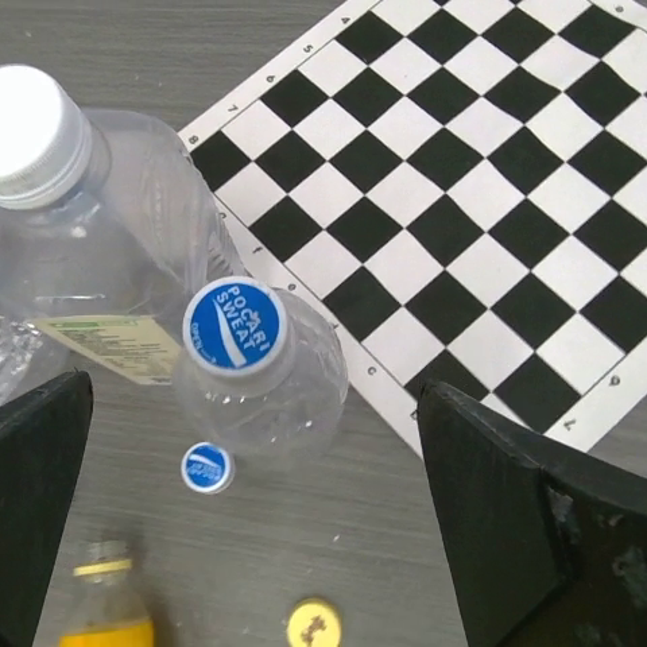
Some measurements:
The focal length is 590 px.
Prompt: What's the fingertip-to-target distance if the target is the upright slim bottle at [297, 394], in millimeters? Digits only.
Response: 47

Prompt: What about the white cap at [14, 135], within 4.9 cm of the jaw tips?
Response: nope

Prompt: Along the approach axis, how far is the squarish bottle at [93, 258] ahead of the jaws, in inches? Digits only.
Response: 2.4

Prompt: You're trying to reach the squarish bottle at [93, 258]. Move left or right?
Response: left

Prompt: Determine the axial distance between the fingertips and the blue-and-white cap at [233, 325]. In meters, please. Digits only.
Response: 0.018

